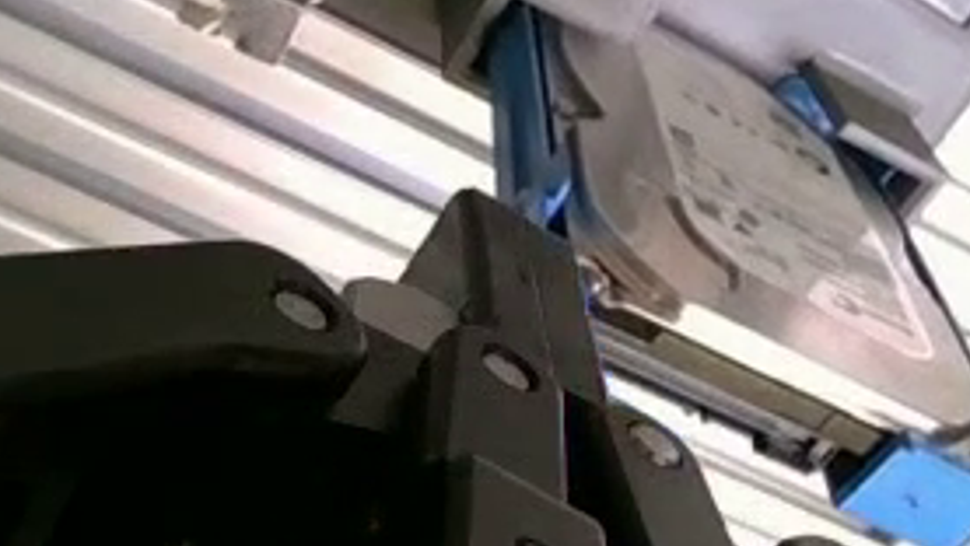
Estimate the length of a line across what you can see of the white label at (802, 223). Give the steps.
Real span ≈ 7.3 cm
Opposite edges: (655, 101), (916, 318)
Span in pixels = sqrt((916 - 655)^2 + (318 - 101)^2) = 339 px
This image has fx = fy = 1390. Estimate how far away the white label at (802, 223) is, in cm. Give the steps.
Depth = focal length * real span / span in pixels = 1390 * 7.3 / 339 = 29.9 cm
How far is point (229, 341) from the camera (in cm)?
9.9
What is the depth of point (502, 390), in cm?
11.3
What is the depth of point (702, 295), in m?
0.248
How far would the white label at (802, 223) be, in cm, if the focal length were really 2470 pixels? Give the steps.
Depth = focal length * real span / span in pixels = 2470 * 7.3 / 339 = 53.2 cm
